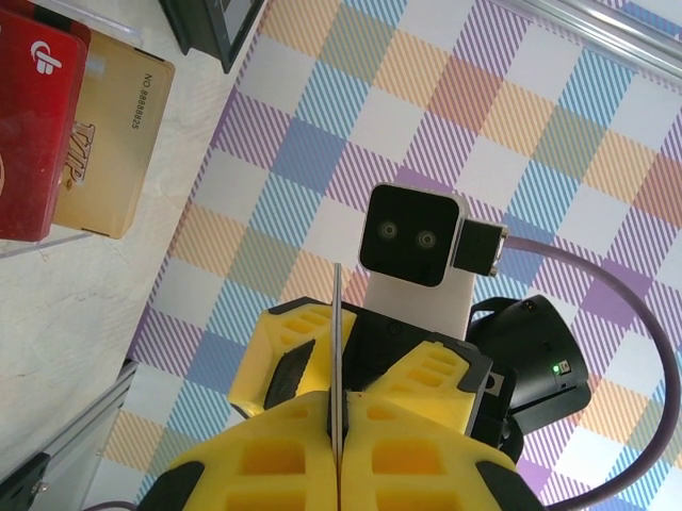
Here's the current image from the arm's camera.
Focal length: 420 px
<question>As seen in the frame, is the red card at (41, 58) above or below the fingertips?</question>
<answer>Above.</answer>
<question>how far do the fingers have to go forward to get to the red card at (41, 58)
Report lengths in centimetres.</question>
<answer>Roughly 9.6 centimetres.</answer>
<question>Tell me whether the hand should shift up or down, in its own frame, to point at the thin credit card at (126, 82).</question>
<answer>Up.</answer>
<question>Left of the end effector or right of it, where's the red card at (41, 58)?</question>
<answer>Left.</answer>
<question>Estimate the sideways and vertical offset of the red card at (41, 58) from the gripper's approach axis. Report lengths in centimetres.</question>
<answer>10.5 centimetres to the left and 7.1 centimetres up.</answer>
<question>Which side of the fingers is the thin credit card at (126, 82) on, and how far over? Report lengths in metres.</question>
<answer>0.091 metres to the left.</answer>
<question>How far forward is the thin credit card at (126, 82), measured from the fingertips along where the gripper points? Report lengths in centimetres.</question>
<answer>Roughly 12.7 centimetres.</answer>
